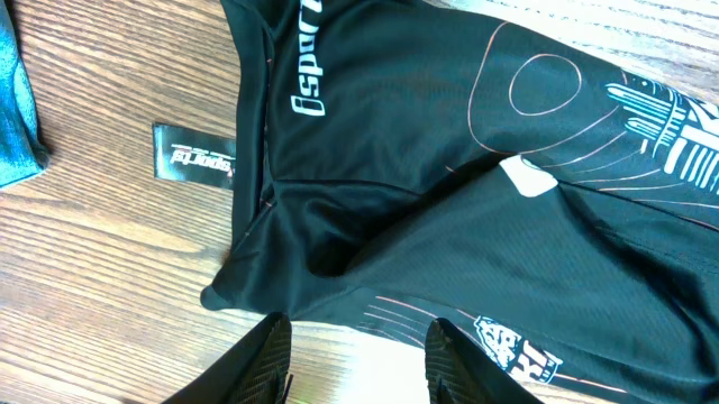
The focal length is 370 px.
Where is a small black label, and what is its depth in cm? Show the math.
Pixel: (193, 153)
Edge pixels: (155, 150), (234, 162)
Apparent size = √((234 - 155)² + (162 - 150)²) = 80 px
Actual size ≈ 4.4 cm
Depth = focal length · actual size / apparent size = 370 · 4.4 / 80 = 20.4 cm
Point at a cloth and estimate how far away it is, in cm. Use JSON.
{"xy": [24, 153], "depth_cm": 18.1}
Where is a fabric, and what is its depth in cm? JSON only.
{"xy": [398, 235], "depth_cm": 17.9}
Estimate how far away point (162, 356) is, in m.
0.278
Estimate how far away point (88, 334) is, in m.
0.276
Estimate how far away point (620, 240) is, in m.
0.176
